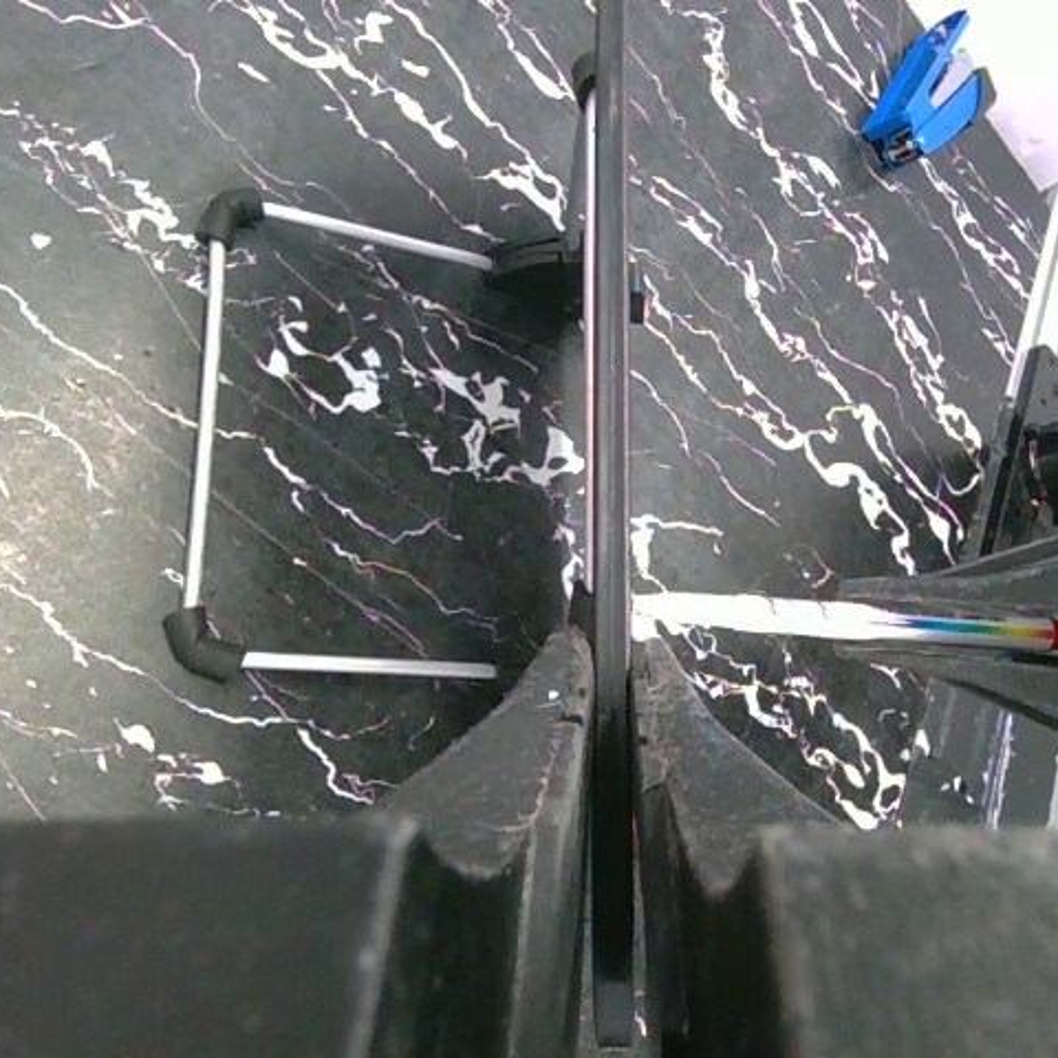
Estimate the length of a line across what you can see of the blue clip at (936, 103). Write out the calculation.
Physical size ≈ 5.8 cm
Opposite edges: (901, 60), (958, 131)
Size in pixels = sqrt((958 - 901)^2 + (131 - 60)^2) = 91 px
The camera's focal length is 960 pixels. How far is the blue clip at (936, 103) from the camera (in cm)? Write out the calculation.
Distance from the camera = focal length * physical size / size in pixels = 960 * 5.8 / 91 = 61.2 cm
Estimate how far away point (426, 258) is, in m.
0.356
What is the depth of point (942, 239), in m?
0.608
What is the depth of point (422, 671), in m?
0.318
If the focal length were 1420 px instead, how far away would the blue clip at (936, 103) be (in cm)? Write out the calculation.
Distance from the camera = focal length * physical size / size in pixels = 1420 * 5.8 / 91 = 90.5 cm
